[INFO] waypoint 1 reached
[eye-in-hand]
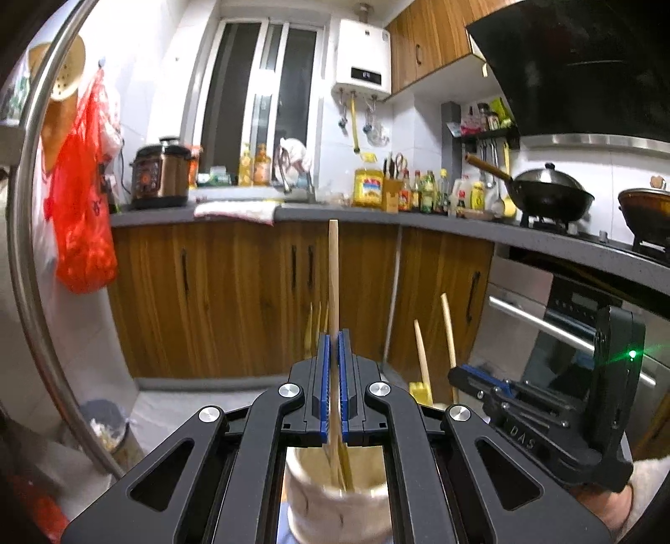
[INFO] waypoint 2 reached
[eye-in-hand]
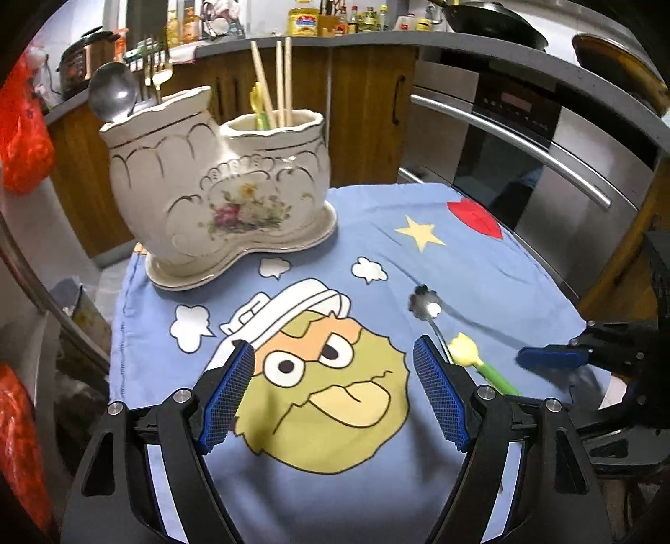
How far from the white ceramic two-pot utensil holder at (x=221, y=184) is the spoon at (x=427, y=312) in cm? Approximately 17.9cm.
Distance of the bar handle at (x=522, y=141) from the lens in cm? Approximately 31.0cm.
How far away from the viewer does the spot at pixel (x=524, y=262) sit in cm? Approximately 24.5cm.
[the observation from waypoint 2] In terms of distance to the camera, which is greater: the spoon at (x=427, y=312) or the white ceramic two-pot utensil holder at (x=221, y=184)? The spoon.
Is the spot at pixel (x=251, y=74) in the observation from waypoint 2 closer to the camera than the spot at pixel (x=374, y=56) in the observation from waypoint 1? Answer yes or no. Yes.
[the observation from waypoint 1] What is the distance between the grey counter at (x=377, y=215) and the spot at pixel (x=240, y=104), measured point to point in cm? Approximately 119.1cm.
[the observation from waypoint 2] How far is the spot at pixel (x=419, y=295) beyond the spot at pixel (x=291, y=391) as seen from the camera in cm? Approximately 5.8cm.
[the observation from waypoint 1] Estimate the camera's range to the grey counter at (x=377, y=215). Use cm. Approximately 96.8cm.
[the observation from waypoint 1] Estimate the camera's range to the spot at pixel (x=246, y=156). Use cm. Approximately 130.2cm.
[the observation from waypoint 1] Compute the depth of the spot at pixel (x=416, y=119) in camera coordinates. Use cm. Approximately 124.8cm.
